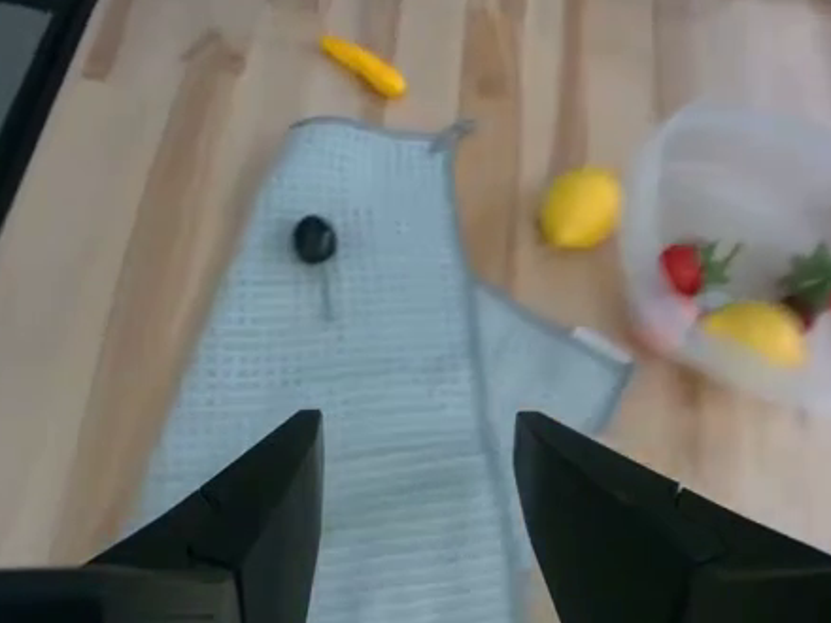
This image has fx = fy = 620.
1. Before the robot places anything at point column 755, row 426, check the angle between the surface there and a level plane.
0°
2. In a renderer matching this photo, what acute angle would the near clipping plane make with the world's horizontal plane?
26°
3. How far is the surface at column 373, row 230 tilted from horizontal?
3°
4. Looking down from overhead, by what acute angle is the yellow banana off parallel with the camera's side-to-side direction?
36°
